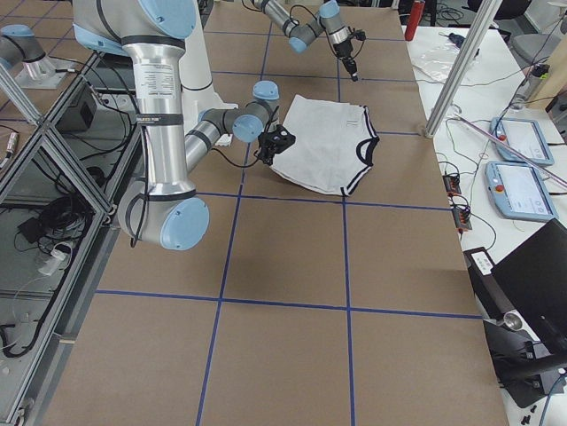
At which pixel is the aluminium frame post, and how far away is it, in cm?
(486, 14), 101.4 cm
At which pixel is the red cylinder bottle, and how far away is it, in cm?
(415, 15), 198.1 cm
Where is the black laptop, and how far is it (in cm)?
(533, 277), 86.6 cm
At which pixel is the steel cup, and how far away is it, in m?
(513, 319), 1.053 m
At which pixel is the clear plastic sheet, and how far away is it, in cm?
(438, 59), 197.2 cm
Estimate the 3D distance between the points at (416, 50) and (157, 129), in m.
1.972
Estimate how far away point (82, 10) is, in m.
0.622
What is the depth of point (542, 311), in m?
0.879
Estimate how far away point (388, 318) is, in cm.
99.1
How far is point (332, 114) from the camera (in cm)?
151.4
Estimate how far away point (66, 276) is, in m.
1.839
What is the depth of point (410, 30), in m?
2.065
